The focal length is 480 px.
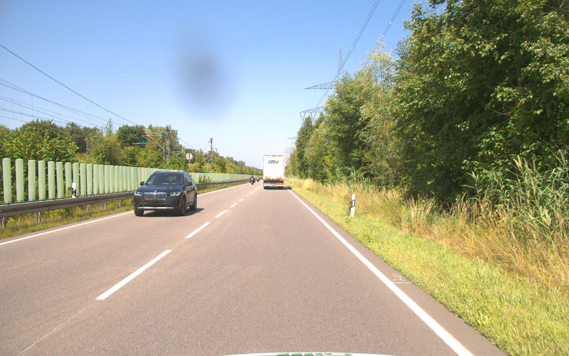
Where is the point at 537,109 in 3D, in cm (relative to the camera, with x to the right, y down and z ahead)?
(696, -175, 1341)

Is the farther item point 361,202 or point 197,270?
point 361,202

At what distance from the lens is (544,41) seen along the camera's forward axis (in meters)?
9.85

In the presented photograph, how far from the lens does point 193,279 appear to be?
23.3ft

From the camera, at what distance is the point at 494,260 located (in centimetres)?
857

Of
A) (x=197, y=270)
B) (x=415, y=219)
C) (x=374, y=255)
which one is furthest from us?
(x=415, y=219)

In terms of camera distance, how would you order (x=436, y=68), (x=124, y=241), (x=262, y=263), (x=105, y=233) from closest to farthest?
1. (x=262, y=263)
2. (x=124, y=241)
3. (x=105, y=233)
4. (x=436, y=68)

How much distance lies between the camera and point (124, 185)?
23567mm

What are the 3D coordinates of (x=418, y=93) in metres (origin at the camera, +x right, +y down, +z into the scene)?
(4.52, -2.69, 16.66)

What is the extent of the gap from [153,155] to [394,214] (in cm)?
2678

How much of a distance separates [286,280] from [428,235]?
648 centimetres

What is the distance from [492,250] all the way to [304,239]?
4427 mm

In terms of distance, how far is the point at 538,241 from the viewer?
773 cm

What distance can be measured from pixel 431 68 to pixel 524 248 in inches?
290

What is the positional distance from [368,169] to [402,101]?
667 inches

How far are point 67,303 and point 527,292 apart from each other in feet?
18.7

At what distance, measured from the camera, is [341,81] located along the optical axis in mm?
35094

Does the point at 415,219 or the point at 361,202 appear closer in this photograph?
the point at 415,219

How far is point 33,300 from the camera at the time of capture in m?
5.94

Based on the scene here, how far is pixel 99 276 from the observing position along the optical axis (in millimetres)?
7287

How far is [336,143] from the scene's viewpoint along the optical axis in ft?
129

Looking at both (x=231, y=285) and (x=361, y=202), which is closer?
(x=231, y=285)

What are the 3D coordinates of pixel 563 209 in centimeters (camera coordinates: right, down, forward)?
(488, 59, 852)
